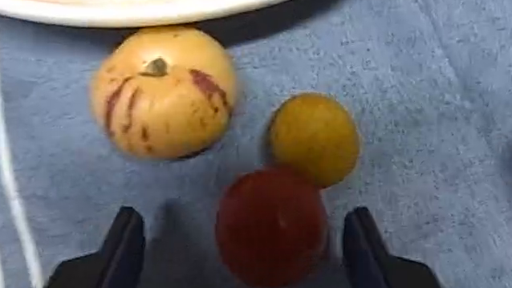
If the image were spun a whole turn in its own plane, would the yellow-brown fruit located at <313, 139> lie to the right or left of the tan striped fruit located at <163, 104>?
=> right
Numbering the items starting from the image's left edge, which gets number 1, the red fruit located at <270, 226> or the tan striped fruit located at <163, 104>?
=> the tan striped fruit
After a quarter turn clockwise of the image, which of the tan striped fruit located at <163, 104> or the red fruit located at <270, 226> lies closer to the right edge?
=> the tan striped fruit
To reach the blue cloth located at <482, 30> from the image centre, should the gripper move away from or towards the image's left edge?
=> away from
